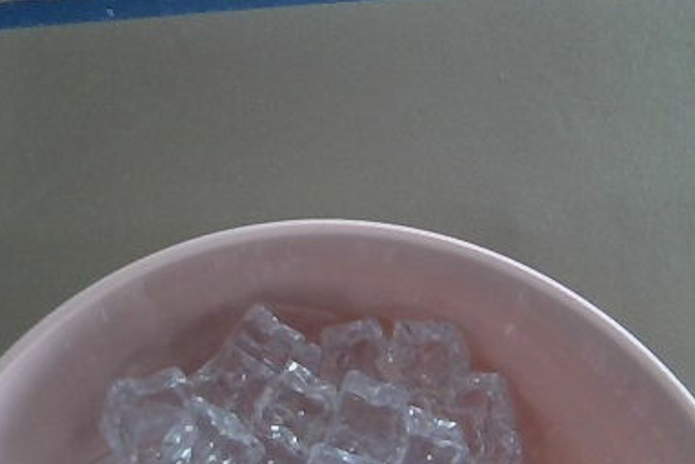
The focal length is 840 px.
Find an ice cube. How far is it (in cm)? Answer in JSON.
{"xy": [368, 424], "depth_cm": 23.9}
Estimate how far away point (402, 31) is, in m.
0.299
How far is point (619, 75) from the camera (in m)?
0.294
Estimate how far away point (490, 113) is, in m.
0.295
